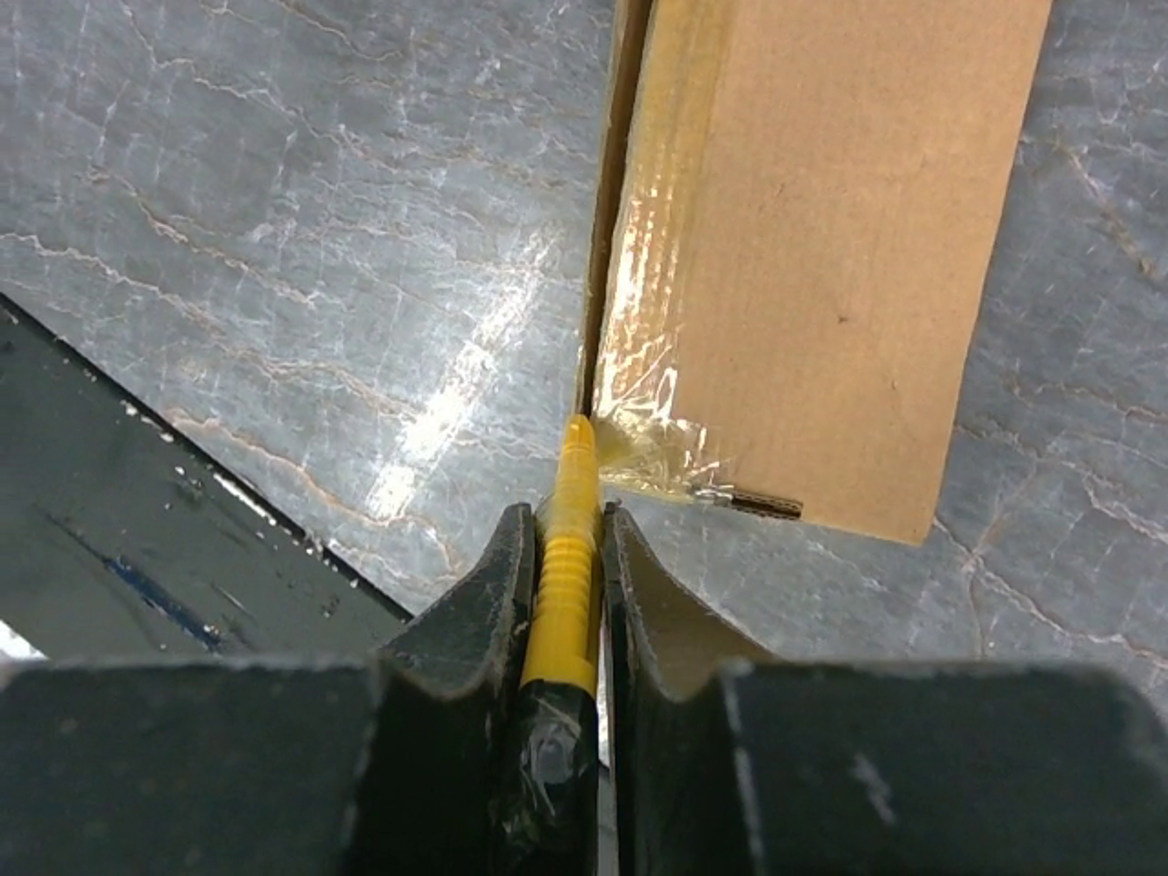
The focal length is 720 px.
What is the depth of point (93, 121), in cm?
27.3
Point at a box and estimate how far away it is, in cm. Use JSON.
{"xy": [809, 154], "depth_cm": 18.1}
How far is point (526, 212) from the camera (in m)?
0.245
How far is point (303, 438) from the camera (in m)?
0.270
